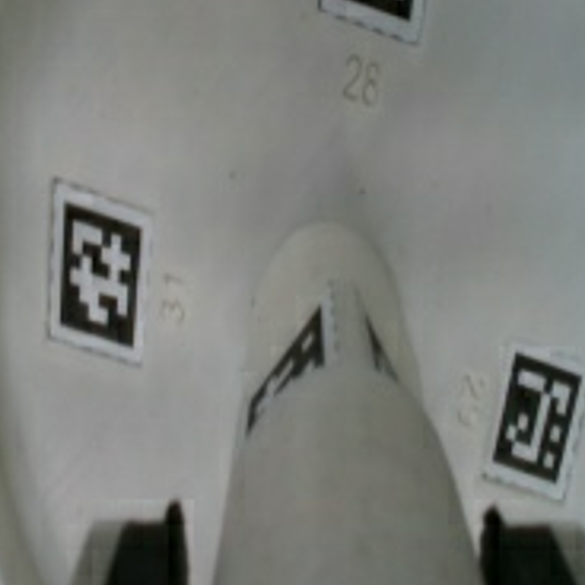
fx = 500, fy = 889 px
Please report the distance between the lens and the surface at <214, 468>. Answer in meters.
0.148
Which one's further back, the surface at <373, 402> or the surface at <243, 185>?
surface at <243, 185>
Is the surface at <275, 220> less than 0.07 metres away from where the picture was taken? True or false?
false
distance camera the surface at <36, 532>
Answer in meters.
0.150
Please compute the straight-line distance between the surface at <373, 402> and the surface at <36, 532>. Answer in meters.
0.118
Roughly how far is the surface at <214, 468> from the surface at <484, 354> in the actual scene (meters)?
0.080
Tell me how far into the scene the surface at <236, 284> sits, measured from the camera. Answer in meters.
0.138
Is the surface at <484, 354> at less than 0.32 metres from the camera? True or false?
true
